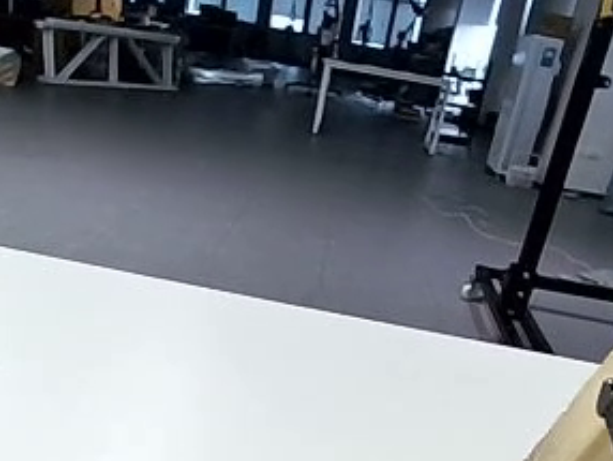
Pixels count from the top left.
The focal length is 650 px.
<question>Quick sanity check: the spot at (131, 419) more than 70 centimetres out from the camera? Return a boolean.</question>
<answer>False</answer>
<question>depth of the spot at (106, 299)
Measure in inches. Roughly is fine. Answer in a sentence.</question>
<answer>The estimated depth of the spot at (106, 299) from the camera is 18 inches.</answer>
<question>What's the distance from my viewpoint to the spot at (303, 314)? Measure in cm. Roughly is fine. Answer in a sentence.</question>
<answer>The spot at (303, 314) sits 48 centimetres from the camera.</answer>
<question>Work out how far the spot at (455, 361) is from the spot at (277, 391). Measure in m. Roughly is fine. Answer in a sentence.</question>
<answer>The distance of the spot at (455, 361) from the spot at (277, 391) is about 0.14 metres.</answer>
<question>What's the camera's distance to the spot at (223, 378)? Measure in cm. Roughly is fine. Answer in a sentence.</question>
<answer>Along the camera's viewing axis, the spot at (223, 378) is 37 centimetres out.</answer>
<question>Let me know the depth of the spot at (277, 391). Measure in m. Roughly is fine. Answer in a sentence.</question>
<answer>Looking through the camera, the spot at (277, 391) is about 0.37 metres away.</answer>
